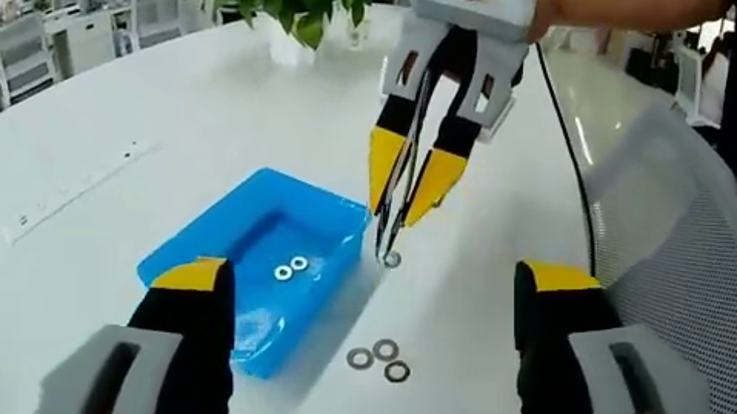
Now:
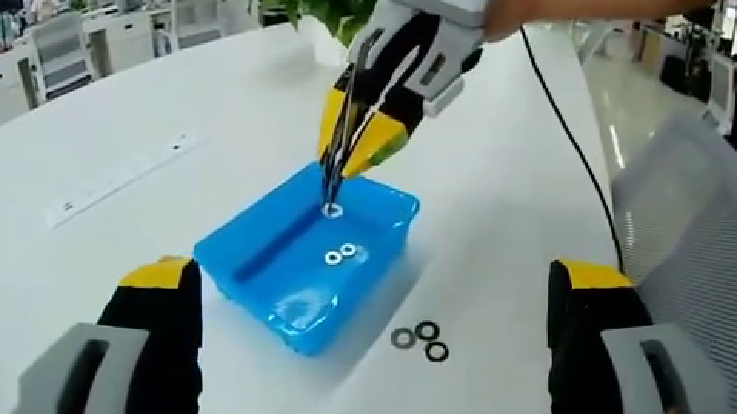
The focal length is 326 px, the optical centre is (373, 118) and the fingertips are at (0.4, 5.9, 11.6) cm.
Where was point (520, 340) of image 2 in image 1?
[485, 355]
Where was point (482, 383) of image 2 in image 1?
[447, 403]
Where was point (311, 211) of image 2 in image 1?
[260, 222]
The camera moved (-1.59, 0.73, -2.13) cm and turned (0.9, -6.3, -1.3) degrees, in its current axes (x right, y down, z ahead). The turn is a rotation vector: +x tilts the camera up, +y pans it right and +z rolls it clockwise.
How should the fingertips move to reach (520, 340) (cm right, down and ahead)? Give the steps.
In image 1: (485, 355)
Lens distortion: too large to triangulate
Depth ≈ 19.7 cm
Right of the camera ≈ 11.9 cm
Down from the camera ≈ 17.9 cm
From the fingertips = (right, down, depth) − fingertips = (11.9, 17.9, 19.7) − (0.4, 5.9, 11.6) = (11.5, 12.0, 8.1) cm
Between the fingers? no
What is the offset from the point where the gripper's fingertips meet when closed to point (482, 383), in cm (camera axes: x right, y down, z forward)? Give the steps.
In image 1: (447, 403)
Lens distortion: too large to triangulate
Depth ≈ 16.7 cm
Right of the camera ≈ 7.9 cm
Down from the camera ≈ 19.2 cm
From the fingertips = (right, down, depth) − fingertips = (7.9, 19.2, 16.7) − (0.4, 5.9, 11.6) = (7.5, 13.3, 5.1) cm
Between the fingers? no
